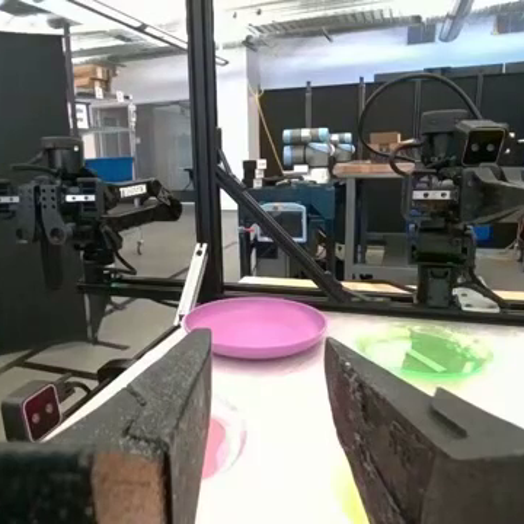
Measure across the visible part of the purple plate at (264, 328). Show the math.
Real size ~ 18.8 cm
Opposite edges: (185, 328), (325, 328)
Apparent size = 325 - 185 = 140 px
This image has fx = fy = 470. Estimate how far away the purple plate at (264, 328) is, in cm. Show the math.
Depth = focal length * real size / apparent size = 470 * 18.8 / 140 = 63.1 cm
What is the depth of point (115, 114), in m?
5.08
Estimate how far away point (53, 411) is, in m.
0.42
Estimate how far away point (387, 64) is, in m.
4.51
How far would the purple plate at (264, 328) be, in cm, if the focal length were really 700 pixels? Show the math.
Depth = focal length * real size / apparent size = 700 * 18.8 / 140 = 94.0 cm
